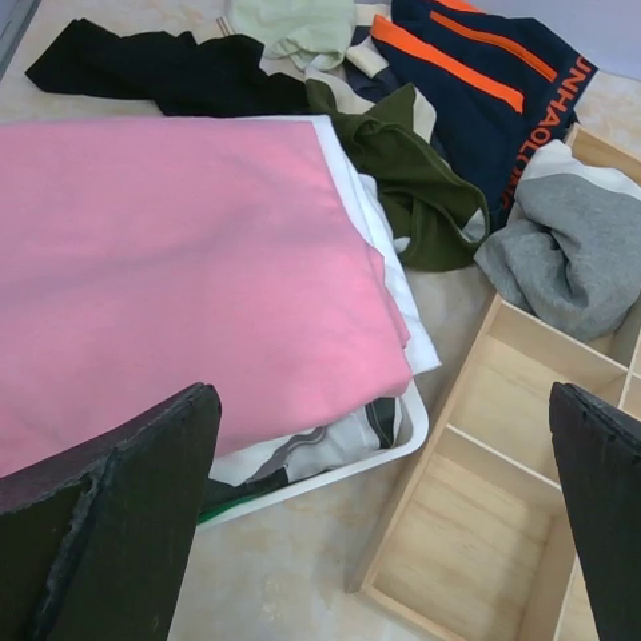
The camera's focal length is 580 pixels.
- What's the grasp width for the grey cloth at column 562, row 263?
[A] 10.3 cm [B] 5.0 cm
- A
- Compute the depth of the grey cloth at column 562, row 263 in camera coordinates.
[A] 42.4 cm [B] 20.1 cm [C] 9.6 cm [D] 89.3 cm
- A
